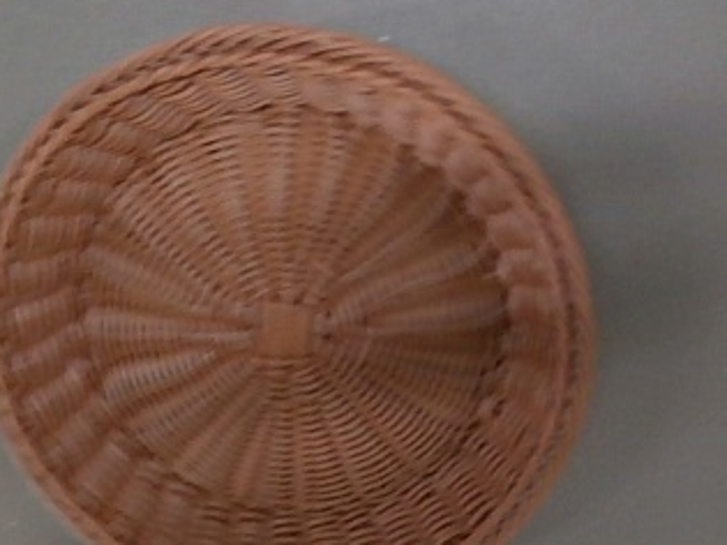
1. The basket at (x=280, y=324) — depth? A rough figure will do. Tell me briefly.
The z-distance from the camera to the basket at (x=280, y=324) is 461 millimeters.
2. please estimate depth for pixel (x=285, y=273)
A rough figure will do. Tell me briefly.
Measured from the camera, pixel (x=285, y=273) is 454 millimeters away.
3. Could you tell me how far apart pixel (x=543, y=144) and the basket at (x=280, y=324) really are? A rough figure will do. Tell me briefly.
Straight-line distance, pixel (x=543, y=144) to the basket at (x=280, y=324): 159 millimeters.
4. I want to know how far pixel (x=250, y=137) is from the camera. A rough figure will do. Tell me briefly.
The z-distance from the camera to pixel (x=250, y=137) is 438 millimeters.
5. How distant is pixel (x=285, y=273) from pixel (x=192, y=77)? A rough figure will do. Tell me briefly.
The distance separating pixel (x=192, y=77) and pixel (x=285, y=273) is roughly 108 millimeters.
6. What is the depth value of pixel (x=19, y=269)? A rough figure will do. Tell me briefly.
The z-distance from the camera to pixel (x=19, y=269) is 432 millimeters.
